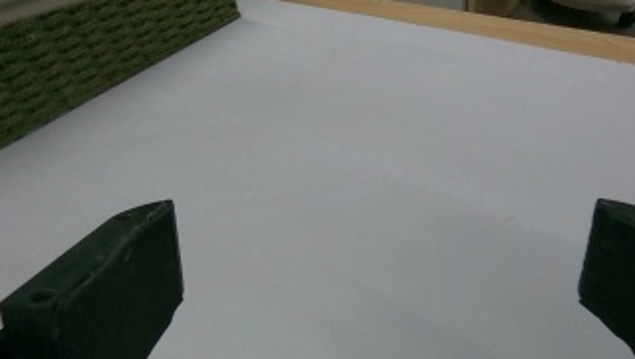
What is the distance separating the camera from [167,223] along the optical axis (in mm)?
88

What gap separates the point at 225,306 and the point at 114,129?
23.8 centimetres

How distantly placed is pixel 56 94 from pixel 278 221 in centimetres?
28.4

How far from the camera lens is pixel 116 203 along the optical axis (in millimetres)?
326

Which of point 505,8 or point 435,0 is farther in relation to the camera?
point 505,8

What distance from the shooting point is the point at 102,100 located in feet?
1.474

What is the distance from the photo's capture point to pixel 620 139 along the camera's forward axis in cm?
29.1

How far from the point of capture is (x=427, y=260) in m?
0.245

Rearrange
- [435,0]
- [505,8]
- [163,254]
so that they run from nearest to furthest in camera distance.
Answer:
[163,254]
[435,0]
[505,8]

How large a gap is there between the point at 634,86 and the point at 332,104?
24.6cm

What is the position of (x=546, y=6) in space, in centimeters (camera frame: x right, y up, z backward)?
(95.1, 71.7, -174.2)

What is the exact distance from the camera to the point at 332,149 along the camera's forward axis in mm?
335

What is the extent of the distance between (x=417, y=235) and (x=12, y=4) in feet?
1.260

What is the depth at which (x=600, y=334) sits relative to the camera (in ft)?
0.648

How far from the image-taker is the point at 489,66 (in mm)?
387

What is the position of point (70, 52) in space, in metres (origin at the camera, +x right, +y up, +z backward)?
(-0.234, 0.120, -0.422)

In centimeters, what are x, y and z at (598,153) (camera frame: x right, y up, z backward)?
(19.3, 1.8, -28.5)

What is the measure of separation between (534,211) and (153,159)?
28.8 cm

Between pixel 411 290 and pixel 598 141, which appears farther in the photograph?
pixel 598 141

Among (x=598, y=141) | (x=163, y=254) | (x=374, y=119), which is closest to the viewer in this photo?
(x=163, y=254)

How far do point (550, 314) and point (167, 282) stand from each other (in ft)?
0.644

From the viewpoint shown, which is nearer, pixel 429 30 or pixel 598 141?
pixel 598 141

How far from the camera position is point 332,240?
0.267m
